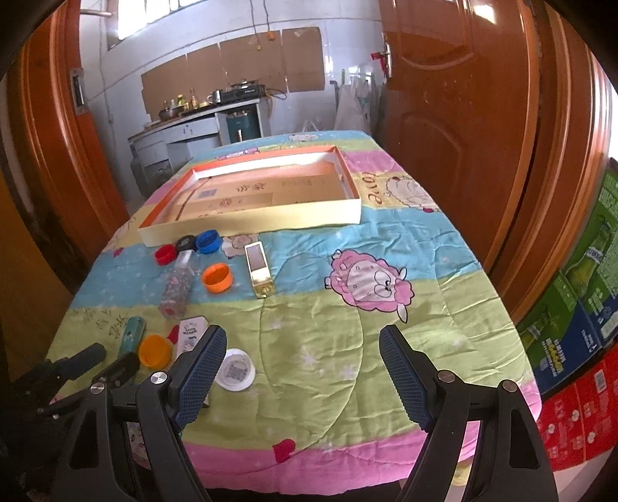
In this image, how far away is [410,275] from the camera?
0.209 meters

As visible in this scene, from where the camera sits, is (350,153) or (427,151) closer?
(350,153)

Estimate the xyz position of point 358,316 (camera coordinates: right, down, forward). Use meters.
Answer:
(0.042, 0.041, 0.183)

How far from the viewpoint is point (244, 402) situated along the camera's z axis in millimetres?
139

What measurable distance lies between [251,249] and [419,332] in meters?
0.170

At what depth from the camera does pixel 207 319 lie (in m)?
0.195

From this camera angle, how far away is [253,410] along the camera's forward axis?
0.443ft

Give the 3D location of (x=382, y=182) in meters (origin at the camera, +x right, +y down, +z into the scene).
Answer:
(0.127, -0.134, 0.358)

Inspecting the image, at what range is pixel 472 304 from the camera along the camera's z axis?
175 mm

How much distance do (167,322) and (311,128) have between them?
140.2 centimetres

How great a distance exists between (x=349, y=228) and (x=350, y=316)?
11.4 centimetres

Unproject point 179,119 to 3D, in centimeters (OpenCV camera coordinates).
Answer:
(-95.2, -109.5, 137.8)

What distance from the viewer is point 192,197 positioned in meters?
0.363

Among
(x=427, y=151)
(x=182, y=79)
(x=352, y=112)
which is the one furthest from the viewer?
(x=182, y=79)

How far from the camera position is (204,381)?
0.085 m

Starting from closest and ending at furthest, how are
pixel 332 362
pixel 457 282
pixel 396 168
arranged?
pixel 332 362 < pixel 457 282 < pixel 396 168

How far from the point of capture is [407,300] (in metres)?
0.189

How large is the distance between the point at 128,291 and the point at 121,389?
0.717 ft

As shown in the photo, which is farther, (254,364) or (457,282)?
(457,282)

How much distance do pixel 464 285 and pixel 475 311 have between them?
31 millimetres

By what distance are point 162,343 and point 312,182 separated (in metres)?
0.300

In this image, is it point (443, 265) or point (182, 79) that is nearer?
point (443, 265)

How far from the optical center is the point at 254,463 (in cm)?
10.7
